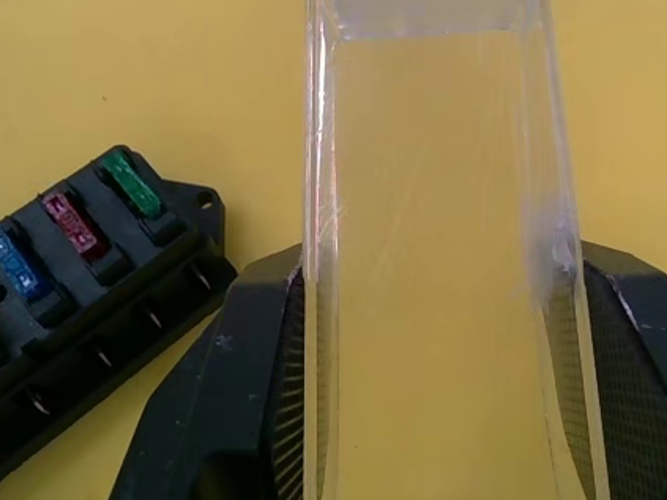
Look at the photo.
Q1. Has pixel (x=55, y=283) got more than 40 centimeters of space between it and the camera?
[A] Yes
[B] No
A1. [B]

Q2. What is the depth value of pixel (x=628, y=335)?
[A] 10 centimeters
[B] 7 centimeters
A2. [B]

Q3. What is the depth value of pixel (x=592, y=371)?
[A] 5 centimeters
[B] 2 centimeters
[C] 8 centimeters
[D] 3 centimeters
A3. [C]

Q4. How far back from the lens is pixel (x=611, y=415)?
[A] 16 centimeters
[B] 7 centimeters
[C] 11 centimeters
A4. [B]

Q5. What's the 3D distance pixel (x=55, y=283) to pixel (x=557, y=242)?
[A] 11 centimeters
[B] 7 centimeters
A5. [A]

Q6. Please estimate how far pixel (x=633, y=294) lies from pixel (x=142, y=426).
[A] 6 centimeters
[B] 4 centimeters
A6. [A]

Q7. From the camera, how far is pixel (x=142, y=426)?
[A] 4 centimeters
[B] 6 centimeters
A7. [B]

Q8. is pixel (x=633, y=294) further away than 2.9 centimeters from cam
[A] Yes
[B] No
A8. [A]

